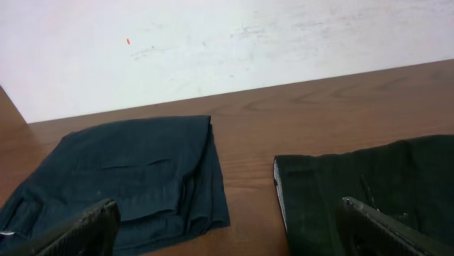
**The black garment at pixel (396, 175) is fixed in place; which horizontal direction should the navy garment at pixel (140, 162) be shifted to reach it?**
right

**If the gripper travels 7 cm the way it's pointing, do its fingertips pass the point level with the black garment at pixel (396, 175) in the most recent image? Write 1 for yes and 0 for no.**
0

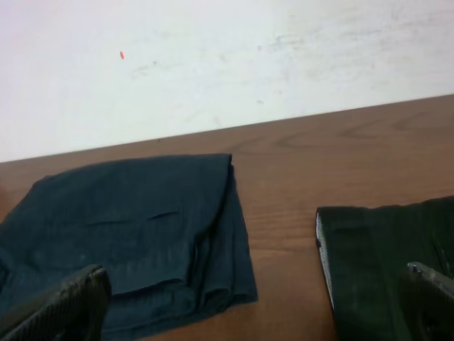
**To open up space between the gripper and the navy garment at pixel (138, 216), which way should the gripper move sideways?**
right

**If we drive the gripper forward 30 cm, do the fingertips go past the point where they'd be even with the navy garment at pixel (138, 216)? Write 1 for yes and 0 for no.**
1

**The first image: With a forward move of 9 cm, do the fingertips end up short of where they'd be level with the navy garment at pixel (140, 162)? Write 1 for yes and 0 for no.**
1

